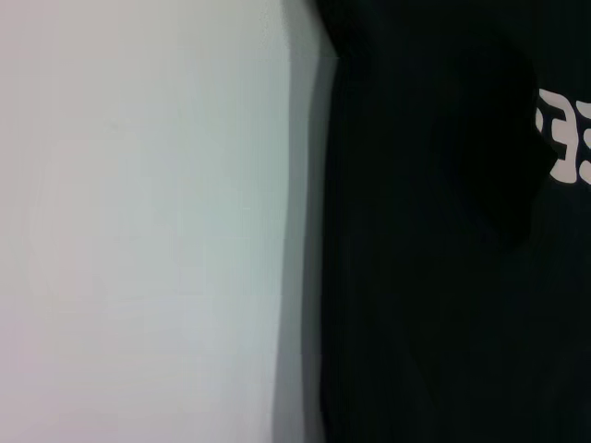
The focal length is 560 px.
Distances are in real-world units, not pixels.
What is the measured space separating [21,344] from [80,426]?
28 mm

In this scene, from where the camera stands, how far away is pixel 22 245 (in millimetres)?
152

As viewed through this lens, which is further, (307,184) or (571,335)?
(571,335)

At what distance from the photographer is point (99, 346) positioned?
0.525ft

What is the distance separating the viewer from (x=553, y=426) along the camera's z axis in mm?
285

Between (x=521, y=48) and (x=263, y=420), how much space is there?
0.743ft

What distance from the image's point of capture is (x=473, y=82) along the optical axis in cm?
26.7

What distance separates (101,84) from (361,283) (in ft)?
0.39

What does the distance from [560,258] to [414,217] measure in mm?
113

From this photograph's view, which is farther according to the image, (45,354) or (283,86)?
(283,86)

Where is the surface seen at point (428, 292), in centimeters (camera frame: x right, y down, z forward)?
(5.9, 2.9, 24.2)

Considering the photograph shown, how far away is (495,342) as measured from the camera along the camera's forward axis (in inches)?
10.45

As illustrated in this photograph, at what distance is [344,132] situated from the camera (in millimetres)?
222

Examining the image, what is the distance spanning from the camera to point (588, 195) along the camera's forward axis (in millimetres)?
327

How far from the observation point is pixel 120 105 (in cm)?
17.2

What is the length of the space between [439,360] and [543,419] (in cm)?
8.3

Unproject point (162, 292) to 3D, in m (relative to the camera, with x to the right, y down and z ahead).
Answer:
(-0.039, 0.021, 0.172)

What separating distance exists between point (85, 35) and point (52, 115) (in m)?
0.03

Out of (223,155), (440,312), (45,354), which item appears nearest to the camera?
(45,354)

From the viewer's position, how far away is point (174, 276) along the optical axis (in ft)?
0.57

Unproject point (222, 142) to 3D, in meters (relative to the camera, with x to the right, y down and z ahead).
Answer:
(-0.023, -0.028, 0.191)

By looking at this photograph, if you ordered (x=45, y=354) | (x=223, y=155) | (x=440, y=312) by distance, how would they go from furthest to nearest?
(x=440, y=312) > (x=223, y=155) > (x=45, y=354)

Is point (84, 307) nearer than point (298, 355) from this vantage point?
Yes
